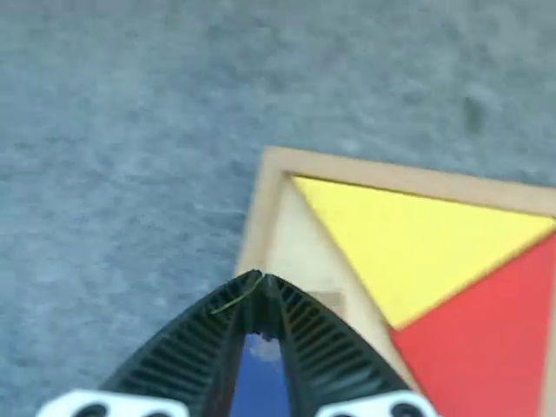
Question: checking depth order, the spot at (467, 243) or the spot at (206, 36) nearer the camera?
(A) the spot at (467, 243)
(B) the spot at (206, 36)
Answer: A

Question: Report the depth value at the spot at (174, 69).
(A) 9.7 centimeters
(B) 19.6 centimeters
Answer: B

Question: is the spot at (74, 171) closer than 40 centimeters to the camera
(A) No
(B) Yes
Answer: B

Question: Quick sanity check: the spot at (458, 12) more than 7.7 centimeters out from the camera?
(A) Yes
(B) No
Answer: A

Question: Depth reading at the spot at (536, 28)?
(A) 144.4 centimeters
(B) 69.1 centimeters
(C) 33.0 centimeters
(D) 15.8 centimeters
Answer: D

Question: depth of the spot at (527, 382)
(A) 42.9 centimeters
(B) 23.3 centimeters
(C) 12.6 centimeters
Answer: C

